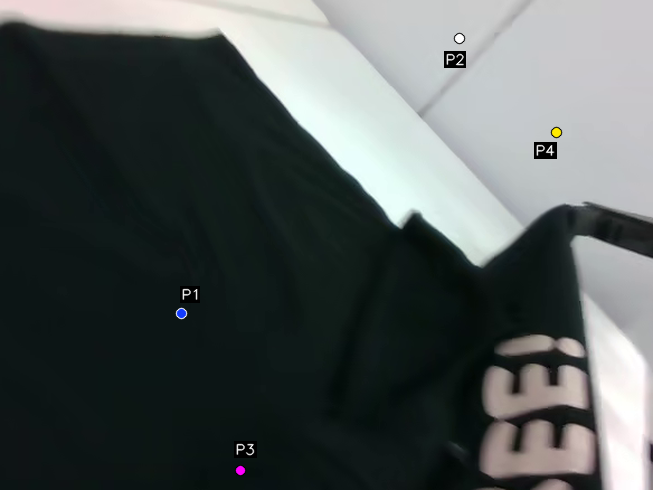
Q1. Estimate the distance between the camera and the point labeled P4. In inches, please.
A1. about 34.7 inches

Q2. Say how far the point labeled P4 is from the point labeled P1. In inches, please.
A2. about 26.7 inches

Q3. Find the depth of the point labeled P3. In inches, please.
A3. about 11.7 inches

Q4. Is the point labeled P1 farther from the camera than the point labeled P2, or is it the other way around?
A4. the point labeled P2

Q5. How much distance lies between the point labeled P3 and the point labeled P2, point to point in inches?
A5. about 29.0 inches

